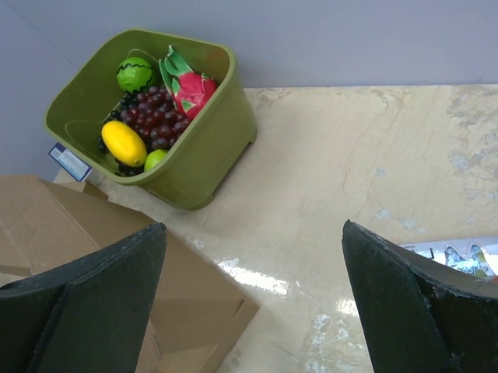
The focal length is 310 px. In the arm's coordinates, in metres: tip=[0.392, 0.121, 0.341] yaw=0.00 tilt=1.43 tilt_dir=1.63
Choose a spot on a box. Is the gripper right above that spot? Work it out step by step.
Box: pixel (201, 314)
Going straight down, the gripper lands at: (338, 320)
Error right in the image ≈ -0.128 m
Error up in the image ≈ -0.008 m
Image right, in the arm's axes = (cos(yaw), sin(yaw)) = (cos(0.00), sin(0.00)) = (1.000, 0.000)
Image up, in the arm's axes = (-sin(yaw), cos(yaw)) = (0.000, 1.000)
Move = error right × image right + error up × image up = -0.128 × (1.000, 0.000) + (-0.008) × (0.000, 1.000) = (-0.128, -0.008) m
Goal = tip + move = (0.392, 0.121) + (-0.128, -0.008) = (0.264, 0.113) m
Length of the move = √((-0.128)² + (-0.008)²) = 0.128 m
Lined up (within 0.02 m)? 0.128 ≥ 0.02, so no
